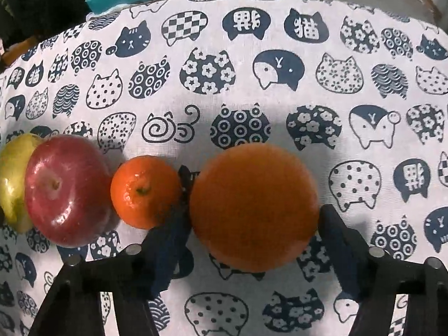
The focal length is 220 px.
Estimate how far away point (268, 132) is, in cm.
15.2
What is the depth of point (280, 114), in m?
0.155
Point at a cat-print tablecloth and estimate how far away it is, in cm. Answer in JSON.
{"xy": [333, 39], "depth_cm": 16.1}
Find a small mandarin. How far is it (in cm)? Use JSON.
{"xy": [144, 191], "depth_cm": 10.4}
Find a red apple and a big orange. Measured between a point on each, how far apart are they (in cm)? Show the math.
Red apple: at (67, 189), depth ≈ 8.4 cm
Big orange: at (253, 206), depth ≈ 8.9 cm
Difference across the image ≈ 9.8 cm
Depth difference = 8.9 - 8.4 = 0.5 cm
Distance = sqrt(difference across the image^2 + depth difference^2) = sqrt(9.8^2 + 0.5^2) = 9.8 cm
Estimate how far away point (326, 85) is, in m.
0.159
